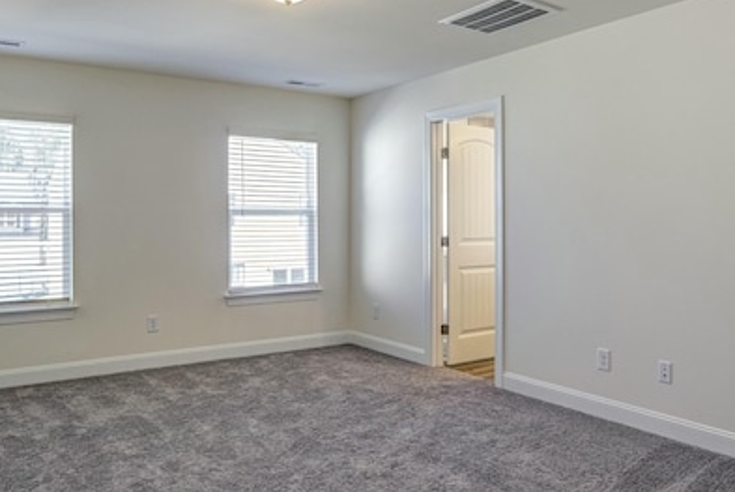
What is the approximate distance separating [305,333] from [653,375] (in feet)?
10.6

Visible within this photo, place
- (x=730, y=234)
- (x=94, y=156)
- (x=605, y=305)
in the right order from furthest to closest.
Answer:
1. (x=94, y=156)
2. (x=605, y=305)
3. (x=730, y=234)

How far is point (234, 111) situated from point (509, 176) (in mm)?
2493

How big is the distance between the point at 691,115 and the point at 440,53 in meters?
1.77

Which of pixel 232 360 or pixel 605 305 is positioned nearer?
pixel 605 305

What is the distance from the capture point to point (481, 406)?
165 inches

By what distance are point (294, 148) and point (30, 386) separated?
2.87 meters

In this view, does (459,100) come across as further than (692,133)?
Yes

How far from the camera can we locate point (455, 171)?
537cm

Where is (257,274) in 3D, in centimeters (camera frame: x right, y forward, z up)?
(-99, 575, -24)

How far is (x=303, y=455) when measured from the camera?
334cm

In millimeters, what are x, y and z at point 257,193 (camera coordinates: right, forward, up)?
(-986, 5703, 472)

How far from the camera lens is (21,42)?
13.8 feet

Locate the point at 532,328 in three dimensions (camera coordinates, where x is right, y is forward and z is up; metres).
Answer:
(1.12, 4.41, -0.56)

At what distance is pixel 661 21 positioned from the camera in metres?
3.52

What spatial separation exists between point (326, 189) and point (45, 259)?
8.13 ft

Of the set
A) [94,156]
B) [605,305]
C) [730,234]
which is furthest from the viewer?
[94,156]

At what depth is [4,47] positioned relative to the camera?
4355 millimetres

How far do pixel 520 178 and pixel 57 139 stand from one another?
3444 mm

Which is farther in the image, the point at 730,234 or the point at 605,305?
the point at 605,305

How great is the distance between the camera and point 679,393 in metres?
3.55

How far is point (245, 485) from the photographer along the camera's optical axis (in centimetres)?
297

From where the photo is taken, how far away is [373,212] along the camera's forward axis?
19.5 ft
